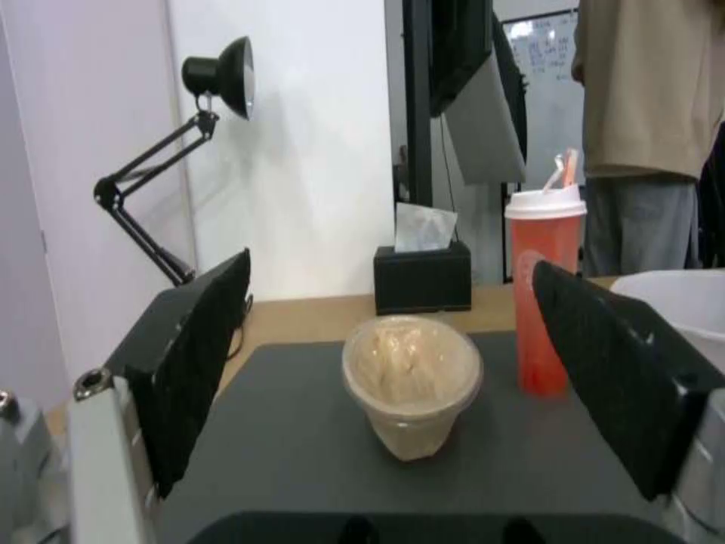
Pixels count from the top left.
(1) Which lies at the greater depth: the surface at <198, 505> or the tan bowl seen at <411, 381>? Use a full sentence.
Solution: Depth comparison of the surface at <198, 505> and the tan bowl seen at <411, 381>: the farther is the tan bowl seen at <411, 381>.
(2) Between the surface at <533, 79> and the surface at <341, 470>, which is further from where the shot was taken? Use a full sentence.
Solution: Given the surface at <341, 470> and the surface at <533, 79>, the farther one from the lens is the surface at <533, 79>.
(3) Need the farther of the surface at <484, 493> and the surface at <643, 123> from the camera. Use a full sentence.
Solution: When the surface at <484, 493> and the surface at <643, 123> are compared by camera distance, the farther is the surface at <643, 123>.
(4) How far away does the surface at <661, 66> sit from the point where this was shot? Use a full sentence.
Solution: Looking through the camera, the surface at <661, 66> is about 1.045 m away.
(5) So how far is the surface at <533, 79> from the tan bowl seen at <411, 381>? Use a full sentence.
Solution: In the real scene, the surface at <533, 79> and the tan bowl seen at <411, 381> are separated by 2.888 m, point to point.
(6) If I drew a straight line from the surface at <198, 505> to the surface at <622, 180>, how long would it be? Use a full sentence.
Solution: From the surface at <198, 505> to the surface at <622, 180> it is 1.369 m.
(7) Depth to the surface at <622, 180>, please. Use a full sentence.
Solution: From the lens, the surface at <622, 180> is about 1.180 m away.
